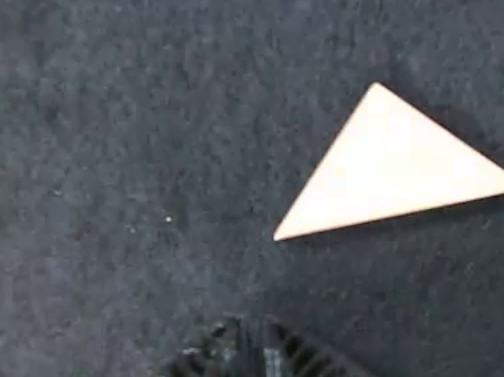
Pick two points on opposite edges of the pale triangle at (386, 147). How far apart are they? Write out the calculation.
Actual size ≈ 2.5 cm
Edge pixels: (373, 85), (400, 214)
Size in pixels = √((400 − 373)² + (214 − 85)²) = 132 px
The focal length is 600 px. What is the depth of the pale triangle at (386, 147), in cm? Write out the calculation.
Depth = focal length × actual size / size in pixels = 600 × 2.5 / 132 = 11.4 cm
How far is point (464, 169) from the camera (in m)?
0.118
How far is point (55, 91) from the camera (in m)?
0.119
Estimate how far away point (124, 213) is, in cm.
12.3
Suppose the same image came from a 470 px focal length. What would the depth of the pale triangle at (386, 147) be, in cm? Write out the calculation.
Depth = focal length × actual size / size in pixels = 470 × 2.5 / 132 = 8.9 cm
